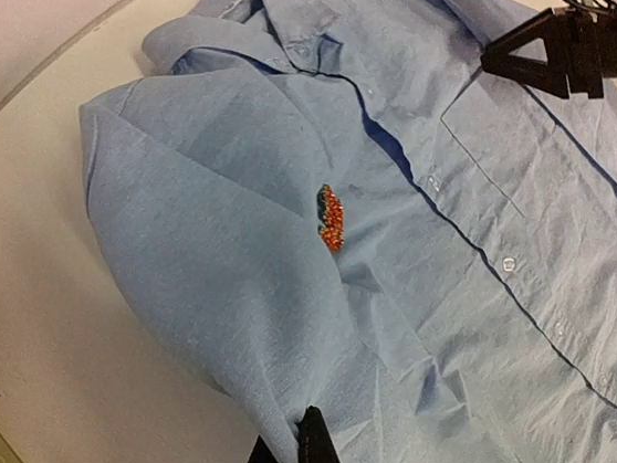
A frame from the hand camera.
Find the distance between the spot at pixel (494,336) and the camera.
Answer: About 25.7 centimeters
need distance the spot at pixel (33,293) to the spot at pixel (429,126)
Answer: About 31.5 centimeters
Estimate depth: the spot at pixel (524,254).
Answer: About 27.3 centimeters
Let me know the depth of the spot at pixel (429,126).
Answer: About 27.6 centimeters
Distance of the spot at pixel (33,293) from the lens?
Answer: About 20.7 centimeters
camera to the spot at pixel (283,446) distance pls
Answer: About 7.4 centimeters
